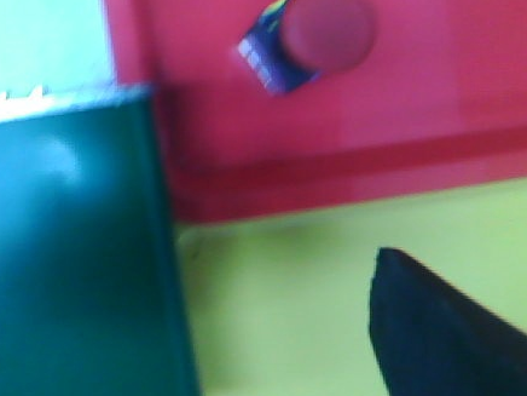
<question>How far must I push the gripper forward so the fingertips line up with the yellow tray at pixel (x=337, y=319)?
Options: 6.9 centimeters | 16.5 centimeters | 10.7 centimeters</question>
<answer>16.5 centimeters</answer>
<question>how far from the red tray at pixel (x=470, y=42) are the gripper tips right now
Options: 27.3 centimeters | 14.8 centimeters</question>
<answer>27.3 centimeters</answer>
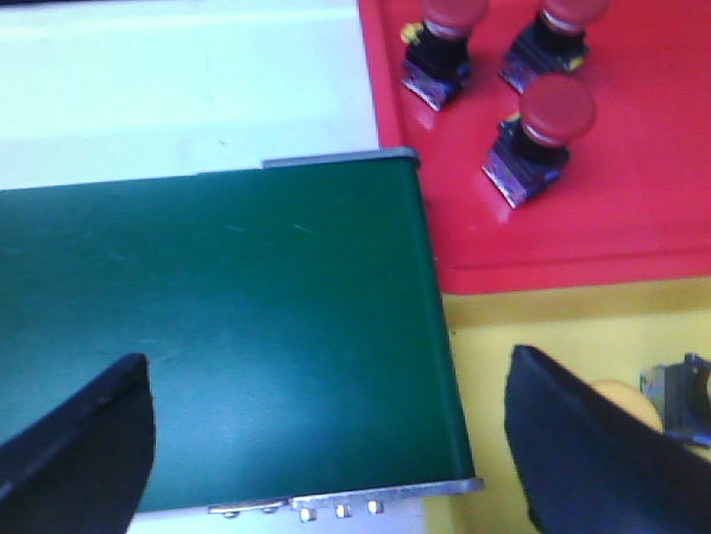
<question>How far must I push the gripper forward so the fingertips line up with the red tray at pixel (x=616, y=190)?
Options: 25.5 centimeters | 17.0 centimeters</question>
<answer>25.5 centimeters</answer>
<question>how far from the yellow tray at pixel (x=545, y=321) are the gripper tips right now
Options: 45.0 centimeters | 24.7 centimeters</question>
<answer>24.7 centimeters</answer>
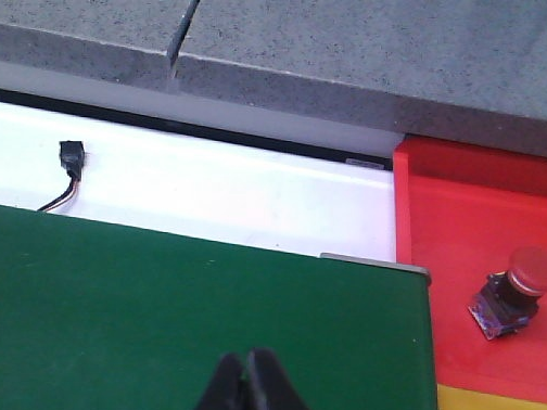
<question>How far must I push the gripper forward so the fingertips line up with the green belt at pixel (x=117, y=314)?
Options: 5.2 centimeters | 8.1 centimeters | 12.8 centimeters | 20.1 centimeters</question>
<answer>20.1 centimeters</answer>
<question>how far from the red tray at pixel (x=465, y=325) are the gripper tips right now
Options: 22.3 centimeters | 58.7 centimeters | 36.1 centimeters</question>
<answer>36.1 centimeters</answer>
